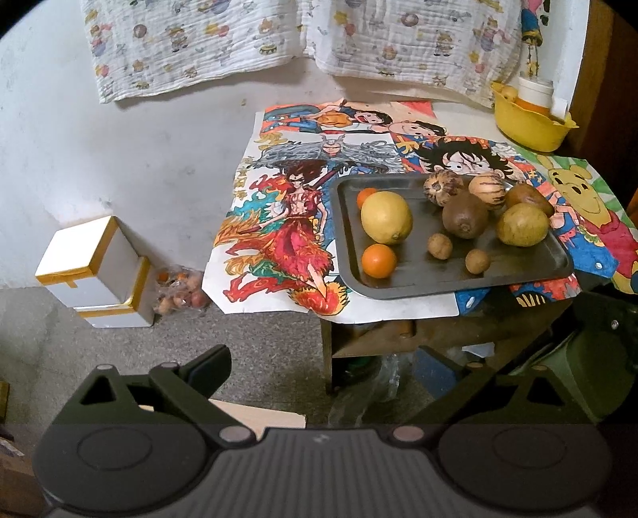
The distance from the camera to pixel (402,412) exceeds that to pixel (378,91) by 19.5cm.
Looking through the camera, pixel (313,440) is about 5.7cm away.
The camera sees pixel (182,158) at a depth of 67.2cm.
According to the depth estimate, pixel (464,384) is 8.0cm from the camera.
